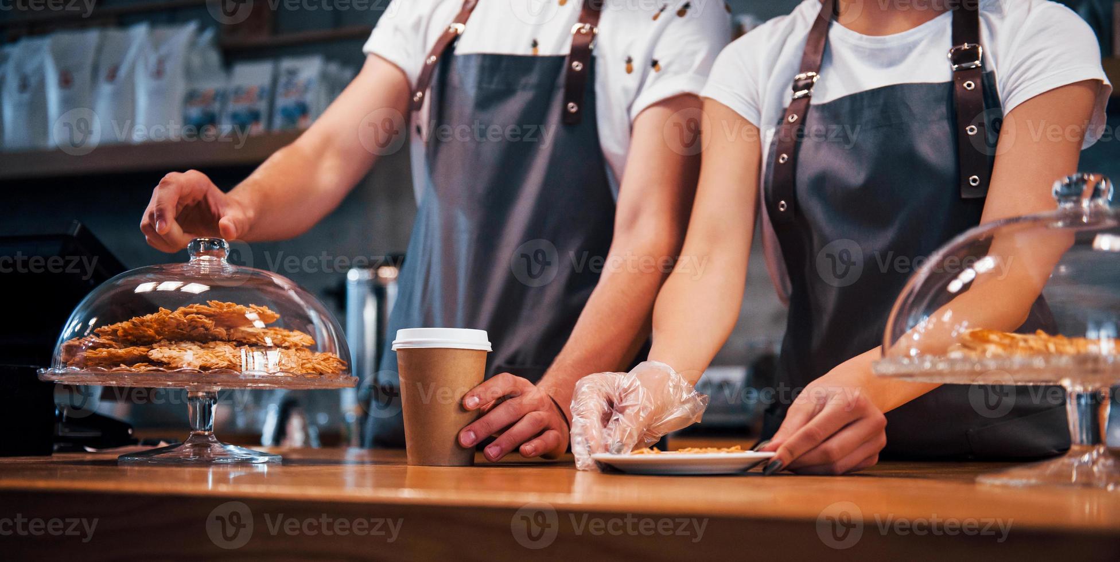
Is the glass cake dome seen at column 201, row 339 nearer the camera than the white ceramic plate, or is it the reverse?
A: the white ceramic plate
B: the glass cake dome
A
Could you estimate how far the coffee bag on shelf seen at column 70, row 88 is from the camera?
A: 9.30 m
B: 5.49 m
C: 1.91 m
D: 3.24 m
D
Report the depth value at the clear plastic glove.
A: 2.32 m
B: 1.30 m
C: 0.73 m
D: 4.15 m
B
